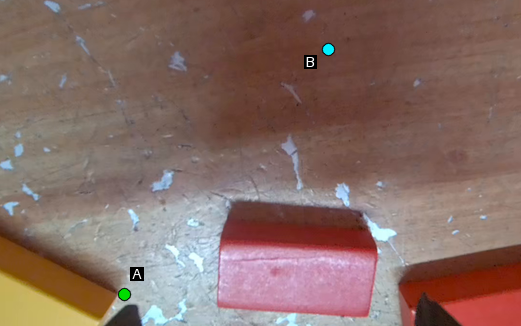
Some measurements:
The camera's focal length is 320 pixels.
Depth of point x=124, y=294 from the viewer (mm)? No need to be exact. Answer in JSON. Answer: {"value_mm": 152}
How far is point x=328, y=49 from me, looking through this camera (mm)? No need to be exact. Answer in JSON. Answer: {"value_mm": 116}
